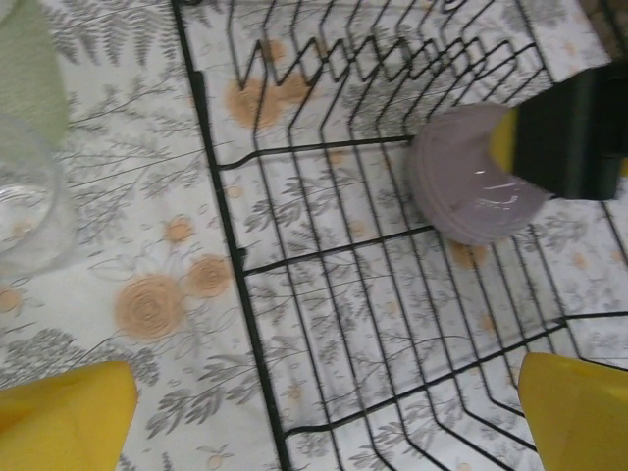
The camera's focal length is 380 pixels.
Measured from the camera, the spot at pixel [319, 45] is 0.34 metres away.
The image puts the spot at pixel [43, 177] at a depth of 0.24 metres.
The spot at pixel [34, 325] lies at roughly 0.22 metres from the camera.
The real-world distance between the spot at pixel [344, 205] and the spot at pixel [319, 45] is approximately 0.15 metres.
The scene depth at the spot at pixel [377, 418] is 0.27 metres.
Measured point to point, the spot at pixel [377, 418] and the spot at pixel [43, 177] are 0.28 metres apart.
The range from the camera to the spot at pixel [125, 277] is 0.24 metres.
